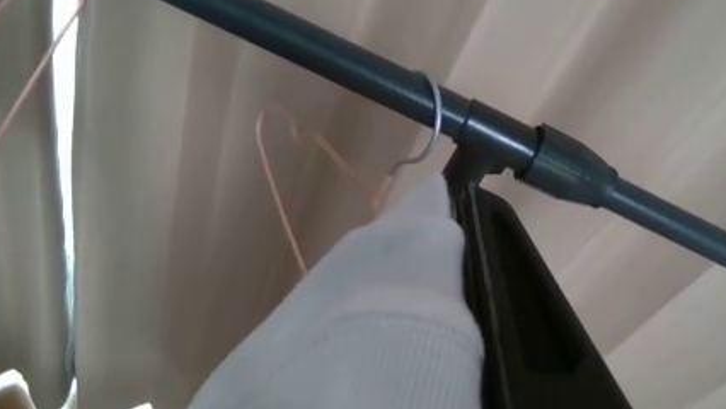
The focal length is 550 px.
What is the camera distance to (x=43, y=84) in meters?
0.671

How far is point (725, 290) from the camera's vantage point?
61.8 cm

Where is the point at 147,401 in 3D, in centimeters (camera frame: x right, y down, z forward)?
(-44.4, 40.9, 115.9)

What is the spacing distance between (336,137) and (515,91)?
20.9 cm

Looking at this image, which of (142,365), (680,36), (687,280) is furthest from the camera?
(142,365)

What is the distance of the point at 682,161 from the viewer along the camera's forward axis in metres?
0.525

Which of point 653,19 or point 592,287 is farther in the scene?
point 592,287

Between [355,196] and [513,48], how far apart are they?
263mm

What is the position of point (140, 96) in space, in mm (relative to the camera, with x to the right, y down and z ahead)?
(-252, -124, 651)

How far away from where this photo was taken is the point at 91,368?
105.7 centimetres

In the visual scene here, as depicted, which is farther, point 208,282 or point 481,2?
point 208,282

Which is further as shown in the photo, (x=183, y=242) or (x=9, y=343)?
(x=9, y=343)

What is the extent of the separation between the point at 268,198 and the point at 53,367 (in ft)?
2.293

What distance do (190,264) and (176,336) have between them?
0.203 metres

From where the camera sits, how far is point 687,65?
1.518ft

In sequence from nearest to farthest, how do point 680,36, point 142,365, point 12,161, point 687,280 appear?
1. point 680,36
2. point 687,280
3. point 12,161
4. point 142,365

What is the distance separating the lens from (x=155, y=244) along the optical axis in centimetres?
82.7

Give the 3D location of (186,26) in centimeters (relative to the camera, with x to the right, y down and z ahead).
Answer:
(-17.7, -18.1, 57.7)

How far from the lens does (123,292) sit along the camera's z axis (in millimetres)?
910

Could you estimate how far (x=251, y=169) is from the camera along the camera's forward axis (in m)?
0.676

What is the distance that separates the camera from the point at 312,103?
0.612 m

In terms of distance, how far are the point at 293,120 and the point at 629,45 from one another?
355 millimetres

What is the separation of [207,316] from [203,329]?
0.138 feet
